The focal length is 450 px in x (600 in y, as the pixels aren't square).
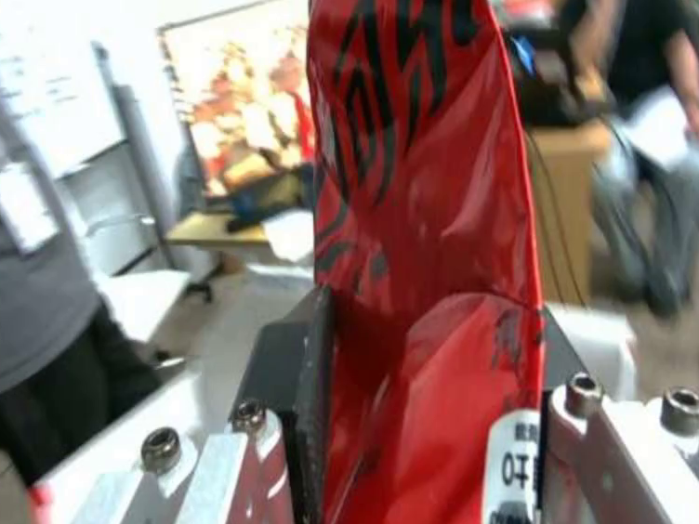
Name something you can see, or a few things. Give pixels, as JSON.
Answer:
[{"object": "can", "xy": [424, 218]}]

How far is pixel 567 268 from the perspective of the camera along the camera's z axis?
1.451 m

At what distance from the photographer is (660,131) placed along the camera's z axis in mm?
1593

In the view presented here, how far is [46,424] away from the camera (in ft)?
2.801

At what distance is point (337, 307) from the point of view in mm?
127
